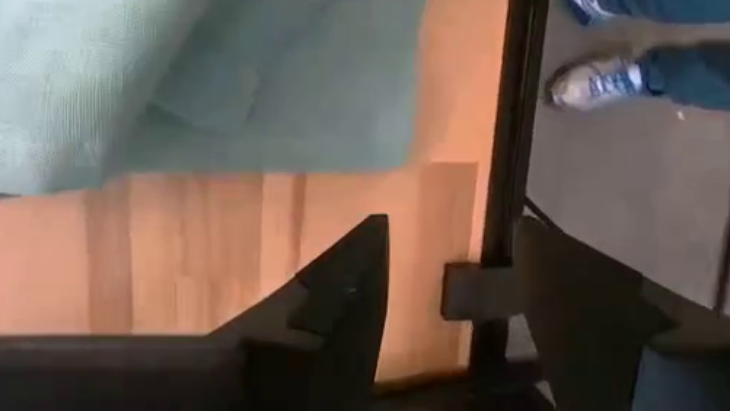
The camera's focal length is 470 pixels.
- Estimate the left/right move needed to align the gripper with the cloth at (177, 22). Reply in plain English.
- Lining my fingers up with the cloth at (177, 22) takes a sideways move of 7.6 centimetres left.
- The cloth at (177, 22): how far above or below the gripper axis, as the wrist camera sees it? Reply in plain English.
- On the wrist cam picture, the cloth at (177, 22) is away from where the fingers aim, vertically, by 4.5 centimetres up.
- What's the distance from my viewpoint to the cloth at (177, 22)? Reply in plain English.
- The estimated depth of the cloth at (177, 22) from the camera is 13.4 centimetres.
